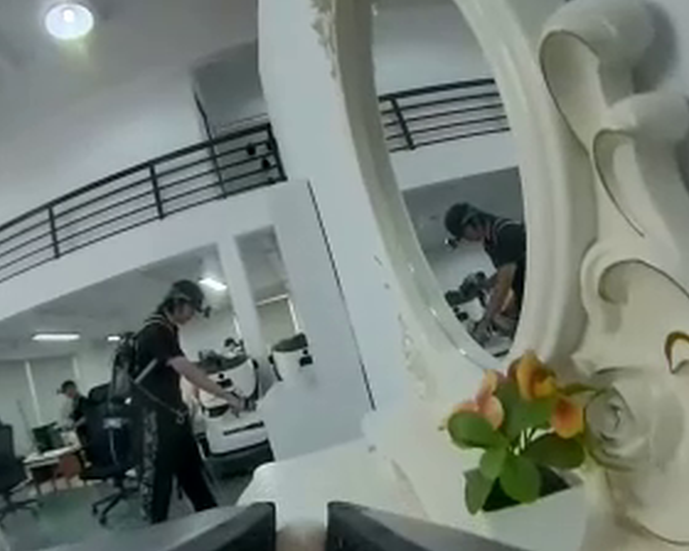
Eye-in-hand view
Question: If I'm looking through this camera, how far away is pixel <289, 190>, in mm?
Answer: 2106

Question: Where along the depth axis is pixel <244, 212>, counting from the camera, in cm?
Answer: 415.7

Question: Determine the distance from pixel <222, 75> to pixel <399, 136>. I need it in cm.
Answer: 529.1

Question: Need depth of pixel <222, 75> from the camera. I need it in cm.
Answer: 484.0

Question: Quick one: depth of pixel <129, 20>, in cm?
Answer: 431.2

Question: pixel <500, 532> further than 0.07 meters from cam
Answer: Yes.

